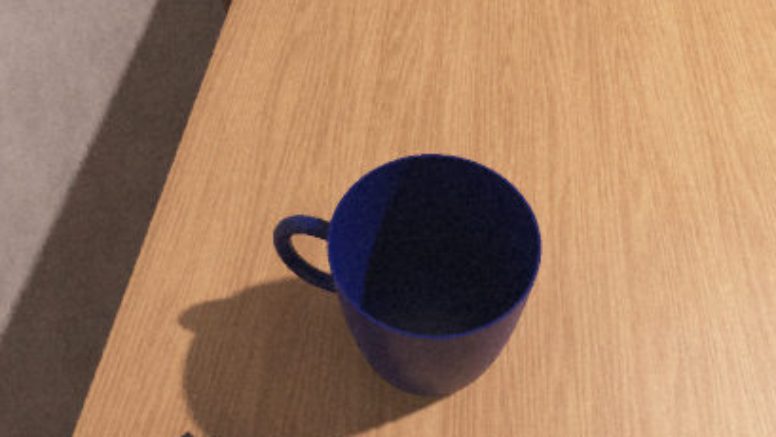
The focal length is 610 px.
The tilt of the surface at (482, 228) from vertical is 3°.
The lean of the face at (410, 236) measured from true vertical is 6°.
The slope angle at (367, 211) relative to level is 89°.
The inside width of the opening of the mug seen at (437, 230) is 97 mm.
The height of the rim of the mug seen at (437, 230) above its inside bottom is 99 mm.
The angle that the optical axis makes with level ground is 57°.
